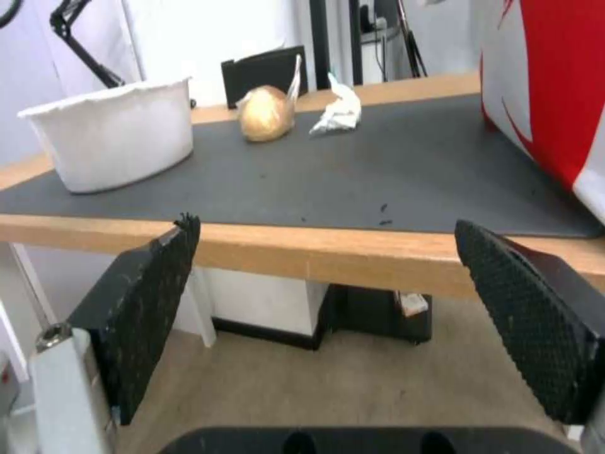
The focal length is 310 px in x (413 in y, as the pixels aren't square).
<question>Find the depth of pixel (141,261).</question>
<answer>It's about 9.3 cm away.</answer>
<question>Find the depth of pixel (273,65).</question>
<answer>It's about 81.7 cm away.</answer>
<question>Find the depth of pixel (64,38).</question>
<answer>It's about 90.4 cm away.</answer>
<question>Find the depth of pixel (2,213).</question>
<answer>It's about 43.3 cm away.</answer>
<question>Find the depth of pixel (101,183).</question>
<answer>It's about 42.0 cm away.</answer>
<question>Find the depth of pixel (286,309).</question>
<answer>It's about 128.4 cm away.</answer>
